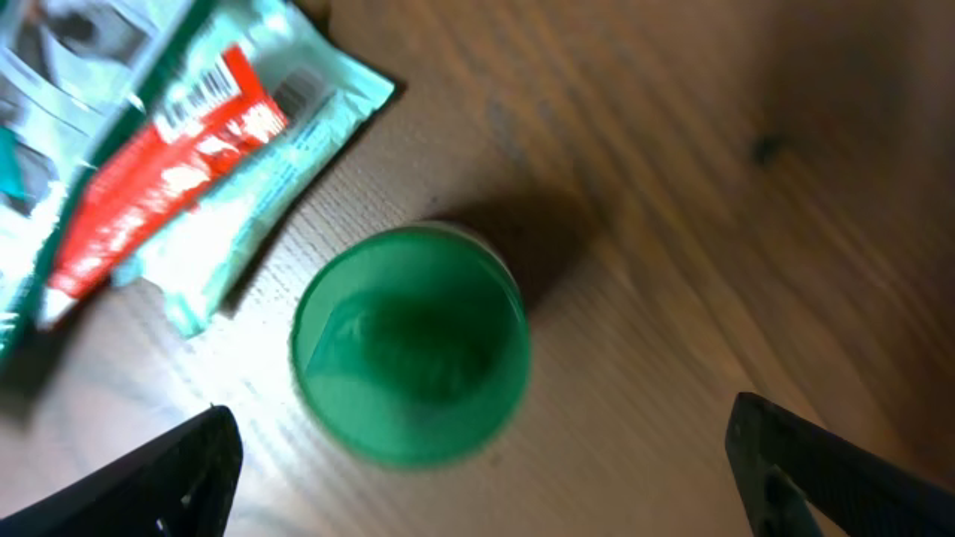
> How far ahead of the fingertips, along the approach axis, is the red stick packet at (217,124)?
0.098 metres.
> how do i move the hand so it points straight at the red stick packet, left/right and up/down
Left by 0.088 metres, then up by 0.047 metres.
